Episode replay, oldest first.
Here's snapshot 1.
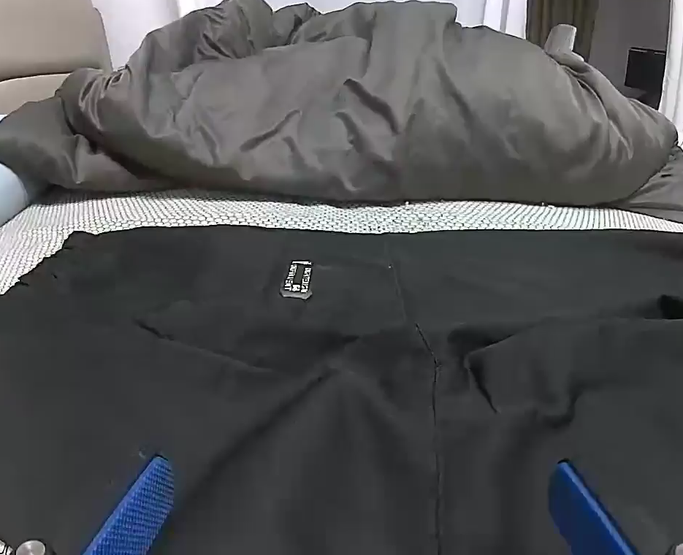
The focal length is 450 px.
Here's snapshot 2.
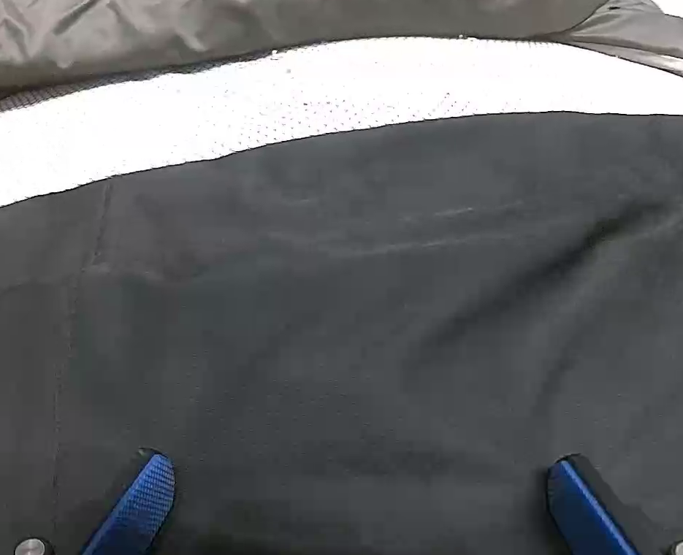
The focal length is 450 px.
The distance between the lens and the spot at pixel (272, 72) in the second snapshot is 0.391 m.
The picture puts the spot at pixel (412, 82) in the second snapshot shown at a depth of 0.367 m.
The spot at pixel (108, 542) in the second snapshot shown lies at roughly 0.068 m from the camera.
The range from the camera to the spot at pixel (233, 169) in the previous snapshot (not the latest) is 0.612 m.
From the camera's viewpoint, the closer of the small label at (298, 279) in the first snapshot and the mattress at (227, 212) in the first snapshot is the small label.
